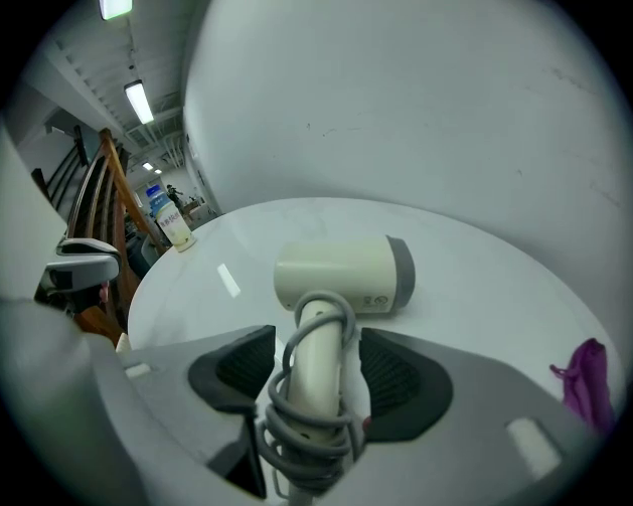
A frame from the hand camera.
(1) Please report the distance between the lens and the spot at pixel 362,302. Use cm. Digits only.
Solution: 11.8
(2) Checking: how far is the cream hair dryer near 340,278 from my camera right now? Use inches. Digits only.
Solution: 4.5
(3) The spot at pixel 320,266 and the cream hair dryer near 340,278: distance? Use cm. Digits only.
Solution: 1.8
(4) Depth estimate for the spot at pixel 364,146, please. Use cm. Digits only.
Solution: 31.6
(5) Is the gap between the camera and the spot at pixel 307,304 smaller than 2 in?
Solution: no
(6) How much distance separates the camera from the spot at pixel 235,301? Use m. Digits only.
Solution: 0.199
